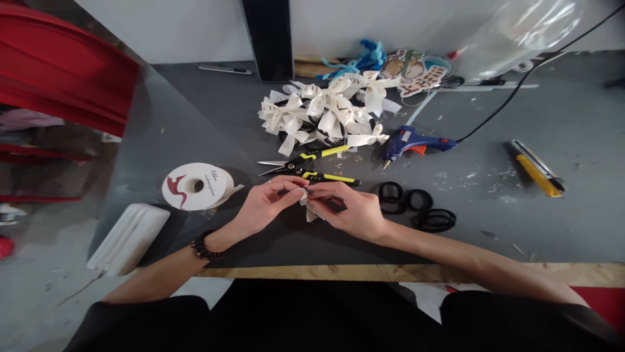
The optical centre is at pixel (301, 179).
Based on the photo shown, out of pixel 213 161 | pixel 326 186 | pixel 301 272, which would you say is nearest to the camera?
pixel 326 186

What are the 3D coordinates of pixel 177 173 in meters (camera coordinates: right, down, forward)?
(-0.231, -0.014, 0.288)

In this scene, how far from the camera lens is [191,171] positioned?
0.945ft

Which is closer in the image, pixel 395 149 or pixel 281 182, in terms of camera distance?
pixel 281 182

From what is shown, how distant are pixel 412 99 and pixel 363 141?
0.641 feet

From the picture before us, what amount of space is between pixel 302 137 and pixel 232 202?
0.703ft

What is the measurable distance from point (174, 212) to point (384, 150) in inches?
17.44

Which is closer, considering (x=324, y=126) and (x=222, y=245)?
(x=222, y=245)

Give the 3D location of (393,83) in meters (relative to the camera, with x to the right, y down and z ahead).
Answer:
(0.159, -0.221, 0.266)

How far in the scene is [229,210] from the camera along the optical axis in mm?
301

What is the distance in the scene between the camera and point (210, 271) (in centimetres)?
28.3

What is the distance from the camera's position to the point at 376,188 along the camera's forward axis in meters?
0.301

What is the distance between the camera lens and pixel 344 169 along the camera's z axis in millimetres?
308

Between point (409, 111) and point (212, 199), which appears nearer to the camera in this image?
point (212, 199)

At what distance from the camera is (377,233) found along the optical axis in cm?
21.5

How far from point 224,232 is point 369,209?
21.1cm

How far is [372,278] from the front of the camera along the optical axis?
271mm

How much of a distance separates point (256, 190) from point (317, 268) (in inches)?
8.46

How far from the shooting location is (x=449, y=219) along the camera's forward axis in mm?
273

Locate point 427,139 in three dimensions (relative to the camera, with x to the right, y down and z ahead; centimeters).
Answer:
(23.9, -10.1, 29.2)

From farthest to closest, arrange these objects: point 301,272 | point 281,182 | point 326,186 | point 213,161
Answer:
point 213,161
point 301,272
point 281,182
point 326,186

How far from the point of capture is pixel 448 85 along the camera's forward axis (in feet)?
1.081

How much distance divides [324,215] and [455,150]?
12.93 inches
